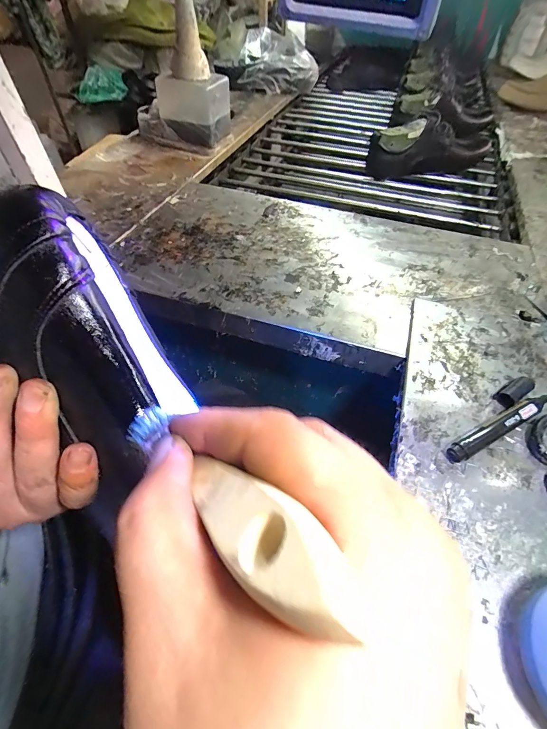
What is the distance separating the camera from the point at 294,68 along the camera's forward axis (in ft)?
3.406

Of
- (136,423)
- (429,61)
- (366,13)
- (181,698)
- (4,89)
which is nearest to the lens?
(181,698)

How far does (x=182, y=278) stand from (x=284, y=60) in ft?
3.484

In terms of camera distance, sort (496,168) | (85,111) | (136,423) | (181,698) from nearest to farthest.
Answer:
(181,698) → (136,423) → (496,168) → (85,111)

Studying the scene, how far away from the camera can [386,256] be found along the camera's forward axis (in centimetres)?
49.9

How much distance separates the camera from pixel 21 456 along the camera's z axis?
0.175 meters

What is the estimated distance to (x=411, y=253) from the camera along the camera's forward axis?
504 mm

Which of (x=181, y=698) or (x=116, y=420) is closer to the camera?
(x=181, y=698)

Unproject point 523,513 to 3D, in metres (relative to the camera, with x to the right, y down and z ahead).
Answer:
(0.195, 0.116, 0.268)

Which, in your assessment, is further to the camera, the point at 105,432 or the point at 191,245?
the point at 191,245

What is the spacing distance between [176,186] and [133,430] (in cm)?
59.5

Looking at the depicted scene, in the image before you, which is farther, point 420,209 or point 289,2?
point 420,209

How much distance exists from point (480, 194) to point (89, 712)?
1.009 m

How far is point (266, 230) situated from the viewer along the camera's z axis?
0.533m

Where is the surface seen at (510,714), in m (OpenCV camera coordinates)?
(0.138, 0.204, 0.200)

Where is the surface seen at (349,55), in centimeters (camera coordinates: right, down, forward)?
(31.8, -128.7, 142.8)

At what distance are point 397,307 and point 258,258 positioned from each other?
0.201 metres

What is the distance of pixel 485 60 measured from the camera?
1.336m

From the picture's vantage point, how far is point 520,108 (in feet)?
3.402

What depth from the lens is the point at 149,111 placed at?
2.429 feet

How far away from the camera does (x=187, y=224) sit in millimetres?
538

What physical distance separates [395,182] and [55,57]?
2289mm

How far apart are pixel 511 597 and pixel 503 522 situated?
1.98 inches
